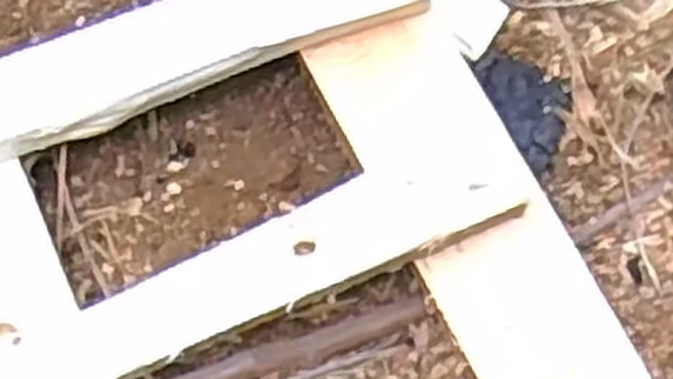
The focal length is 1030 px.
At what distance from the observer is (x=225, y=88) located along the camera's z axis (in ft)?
2.180

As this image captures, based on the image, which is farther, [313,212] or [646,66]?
[646,66]

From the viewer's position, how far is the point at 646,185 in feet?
2.190

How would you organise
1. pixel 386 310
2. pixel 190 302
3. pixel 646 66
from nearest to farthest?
pixel 190 302 → pixel 386 310 → pixel 646 66

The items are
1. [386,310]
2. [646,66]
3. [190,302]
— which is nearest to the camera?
[190,302]

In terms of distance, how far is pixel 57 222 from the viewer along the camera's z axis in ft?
2.027

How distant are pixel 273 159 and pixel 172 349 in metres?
0.155

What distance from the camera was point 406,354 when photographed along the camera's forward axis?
61.3 cm

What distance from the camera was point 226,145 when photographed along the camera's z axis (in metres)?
0.650

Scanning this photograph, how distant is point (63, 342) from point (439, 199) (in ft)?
0.711

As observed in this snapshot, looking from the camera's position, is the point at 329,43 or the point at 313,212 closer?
the point at 313,212

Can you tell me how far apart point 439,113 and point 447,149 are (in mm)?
29

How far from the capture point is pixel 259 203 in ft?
2.123

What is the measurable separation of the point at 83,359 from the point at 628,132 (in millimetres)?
381

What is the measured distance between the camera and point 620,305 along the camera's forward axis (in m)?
0.630

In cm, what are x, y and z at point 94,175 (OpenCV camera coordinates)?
(-14.5, -0.8, 63.5)

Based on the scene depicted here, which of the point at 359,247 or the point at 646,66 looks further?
the point at 646,66

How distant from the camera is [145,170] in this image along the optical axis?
640 millimetres

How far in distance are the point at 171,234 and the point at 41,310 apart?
9.1 centimetres

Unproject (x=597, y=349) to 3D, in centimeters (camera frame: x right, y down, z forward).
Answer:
(14.8, 9.1, 57.1)

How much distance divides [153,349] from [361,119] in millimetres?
184

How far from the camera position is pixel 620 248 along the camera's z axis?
642 mm

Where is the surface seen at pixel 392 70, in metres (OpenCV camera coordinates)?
(0.035, -0.073, 0.638)
